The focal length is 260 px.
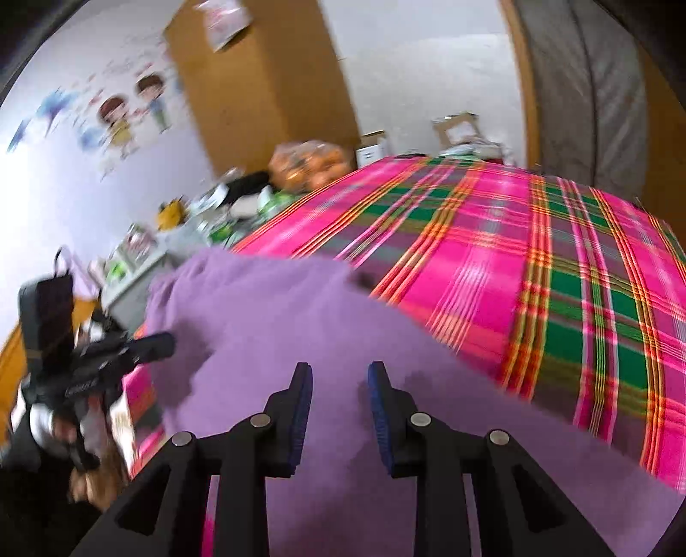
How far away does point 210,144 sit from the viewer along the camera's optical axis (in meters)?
1.298

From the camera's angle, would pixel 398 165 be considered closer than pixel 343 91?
Yes

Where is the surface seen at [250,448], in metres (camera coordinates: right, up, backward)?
(-0.027, -0.044, -0.066)

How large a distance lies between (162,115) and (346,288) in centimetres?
181.1

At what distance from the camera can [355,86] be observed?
1.134 metres

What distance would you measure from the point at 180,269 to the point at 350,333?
33.3 cm

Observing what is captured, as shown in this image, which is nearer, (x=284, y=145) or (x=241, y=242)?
(x=241, y=242)

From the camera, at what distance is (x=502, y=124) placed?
854mm

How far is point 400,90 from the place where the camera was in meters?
1.029

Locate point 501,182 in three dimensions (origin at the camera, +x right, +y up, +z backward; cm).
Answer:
(29.0, 21.3, -37.2)

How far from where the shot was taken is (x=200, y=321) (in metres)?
0.269

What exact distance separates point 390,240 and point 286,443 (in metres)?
0.270

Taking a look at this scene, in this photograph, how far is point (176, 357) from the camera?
0.236 m

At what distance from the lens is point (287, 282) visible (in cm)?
26.4

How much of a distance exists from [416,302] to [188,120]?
6.130 feet

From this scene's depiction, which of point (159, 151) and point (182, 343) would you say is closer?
point (182, 343)

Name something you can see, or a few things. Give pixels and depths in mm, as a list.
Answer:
- wooden wardrobe (257, 85): 840 mm

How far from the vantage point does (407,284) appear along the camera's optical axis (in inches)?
9.46
